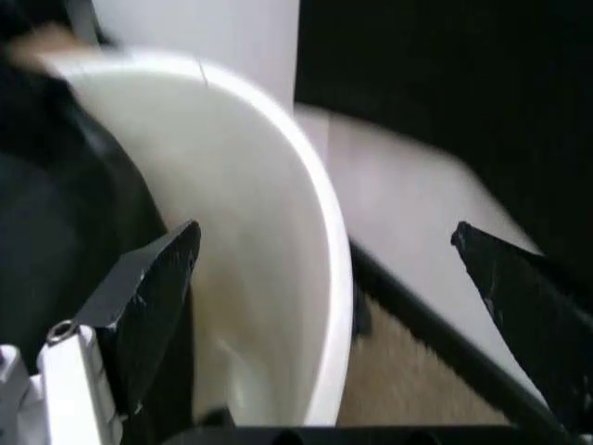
Depth estimate for pixel (347, 412), please. Give it in mm. A rough figure will do.
=> 372 mm
What's the distance from my viewpoint to pixel (573, 39), in mm? A rough figure will do.
=> 180 mm
In three-dimensional space, how far apart are pixel (347, 412) and pixel (132, 32), in mm? A rough figure will do.
=> 635 mm
How far is pixel (132, 32) from where the picture was taken, in mm? A rough figure will do.
=> 591 mm
I'd like the distance from the camera to pixel (565, 66). Give it in mm. A rough figure will do.
=> 185 mm
In terms of distance to the camera, which is greater: pixel (139, 158) or pixel (362, 108)?
=> pixel (362, 108)
depth of pixel (356, 384)
Give it in mm. A rough figure will do.
=> 388 mm
how far is it pixel (139, 158) to pixel (362, 108)
Give it in mm. A rough figure will do.
=> 200 mm
